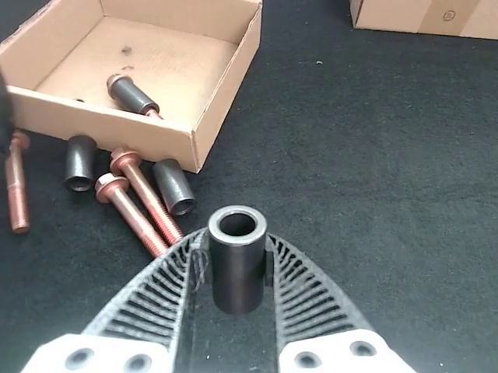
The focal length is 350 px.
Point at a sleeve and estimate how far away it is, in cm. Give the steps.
Pixel: (236, 272)
Endpoints: (209, 260), (265, 260)
Apparent span = 265 - 209 = 56 px
Real span ~ 1.9 cm
Depth = focal length * real span / apparent span = 350 * 1.9 / 56 = 11.9 cm
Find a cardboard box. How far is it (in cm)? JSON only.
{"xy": [117, 124], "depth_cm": 21.9}
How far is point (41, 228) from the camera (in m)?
0.21
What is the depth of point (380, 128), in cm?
26.5
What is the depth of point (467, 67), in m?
0.31
